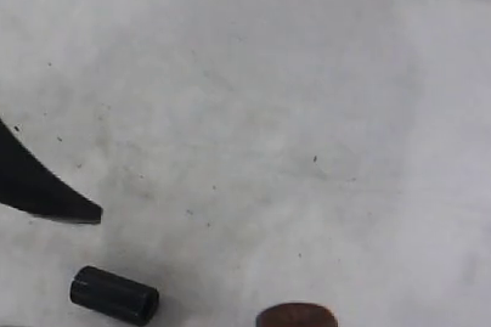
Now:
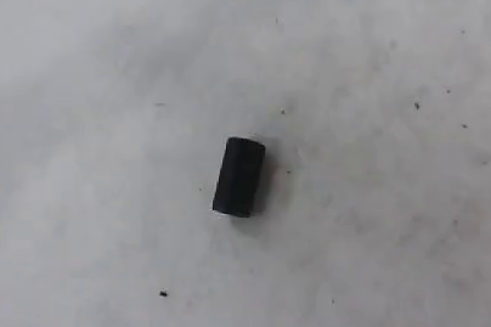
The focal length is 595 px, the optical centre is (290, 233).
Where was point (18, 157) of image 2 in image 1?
out of view
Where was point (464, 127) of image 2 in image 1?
[66, 138]
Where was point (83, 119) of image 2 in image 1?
out of view
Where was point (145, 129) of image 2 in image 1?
out of view
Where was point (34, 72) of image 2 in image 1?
out of view
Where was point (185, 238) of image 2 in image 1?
out of view
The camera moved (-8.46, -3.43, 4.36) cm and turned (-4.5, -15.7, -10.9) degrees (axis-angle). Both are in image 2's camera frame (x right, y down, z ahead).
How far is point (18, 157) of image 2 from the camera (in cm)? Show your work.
Match in image 1: out of view, so can't triangulate
Depth ≈ 32.7 cm
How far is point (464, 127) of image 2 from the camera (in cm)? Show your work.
Match in image 1: (66, 138)
Lens distortion: small
Corrected for the turn = (66, 138) rotated by (4.5, 15.7, 10.9) degrees = (261, 72)
Parallax in x = 261 - 464 = -203 px
Pixels from centre = 261 - 290 = -29 px
Depth = (focal length × move right - pixels from centre × move ahead) / parallax = (595 × (-8.46) - (-29) × 4.36) / (-203) = (-5033.7 - (-126.44)) / (-203) = -4907.26 / (-203) = 24.2 cm
